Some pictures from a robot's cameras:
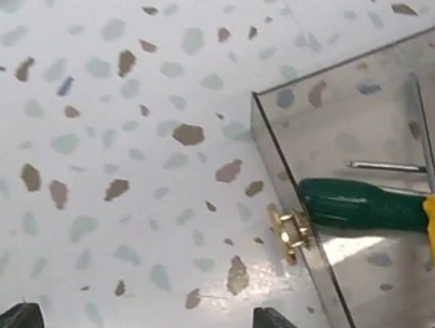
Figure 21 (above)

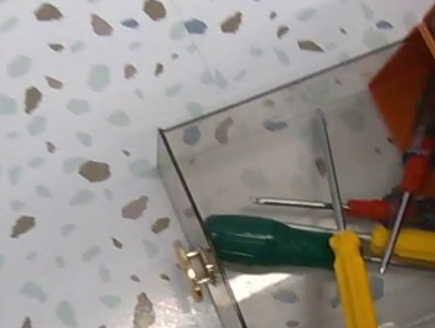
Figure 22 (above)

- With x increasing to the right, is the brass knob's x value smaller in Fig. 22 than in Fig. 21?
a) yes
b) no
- a
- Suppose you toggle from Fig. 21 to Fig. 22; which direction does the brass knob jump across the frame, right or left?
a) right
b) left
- b
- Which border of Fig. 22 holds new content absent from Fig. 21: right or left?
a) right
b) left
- a
